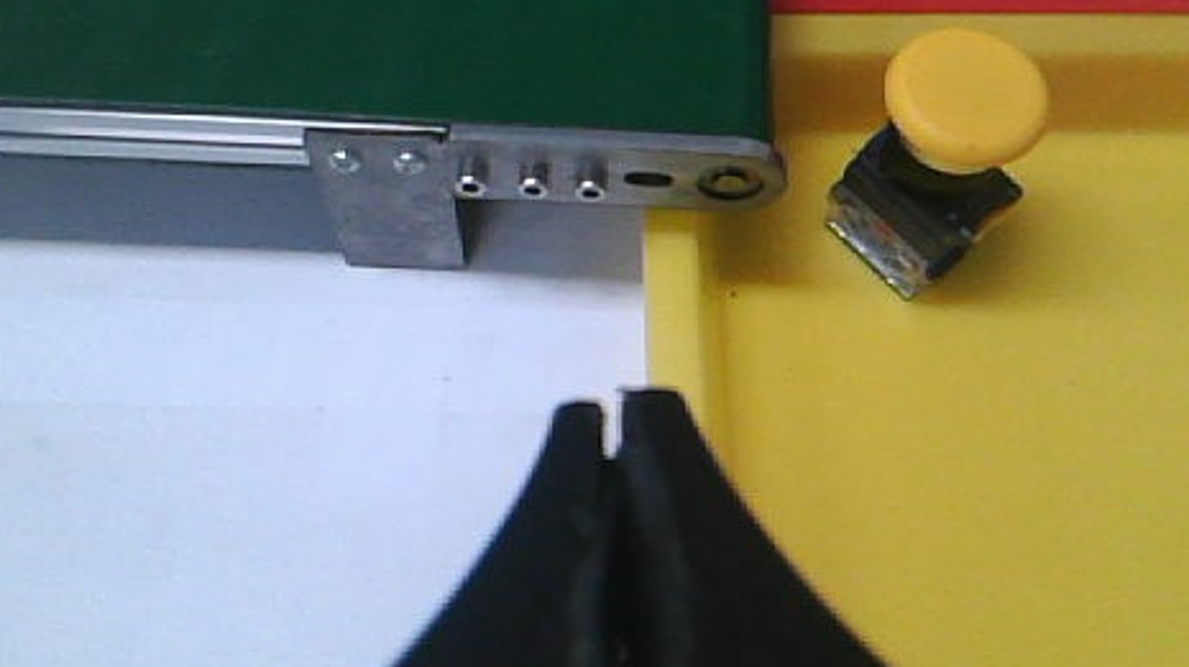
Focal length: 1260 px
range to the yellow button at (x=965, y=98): 294 millimetres.
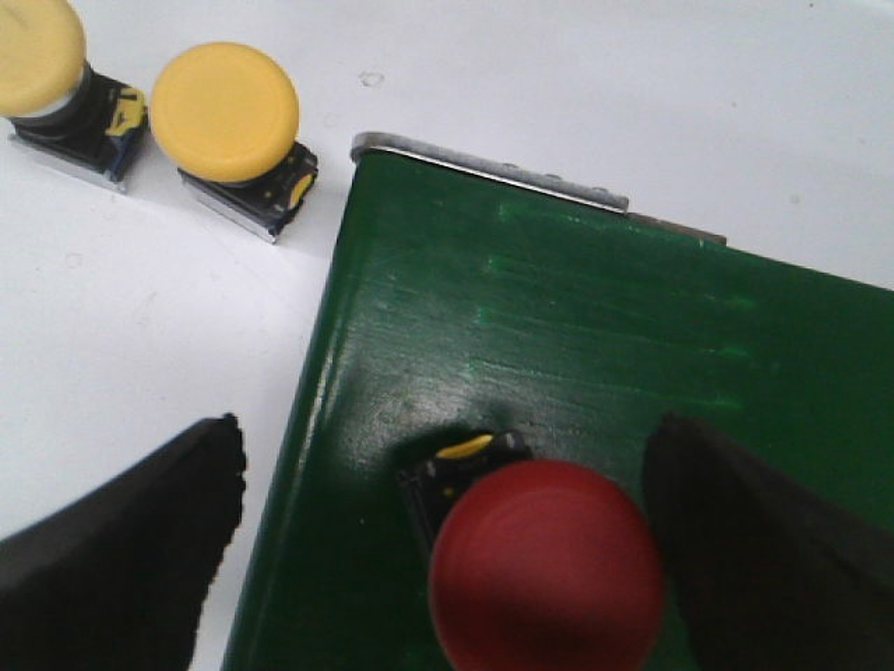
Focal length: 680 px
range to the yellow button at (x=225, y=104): 183 millimetres.
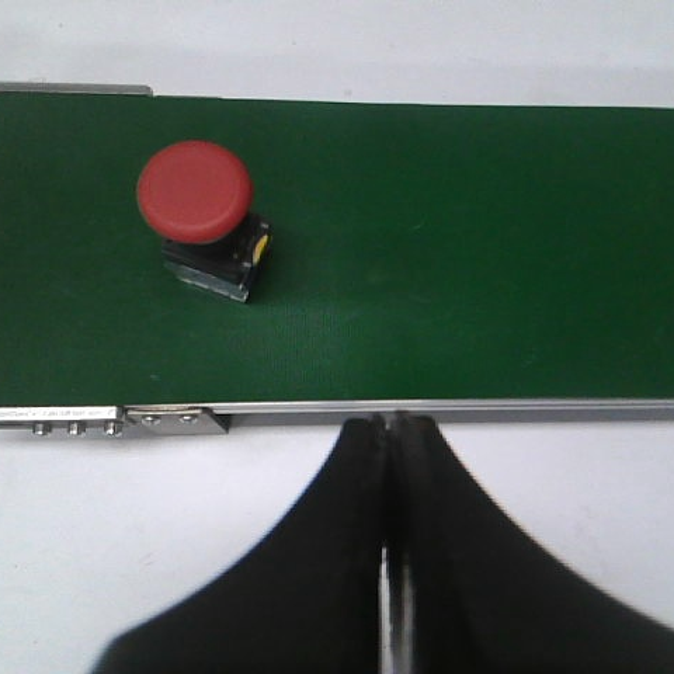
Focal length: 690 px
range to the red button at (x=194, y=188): 240 millimetres.
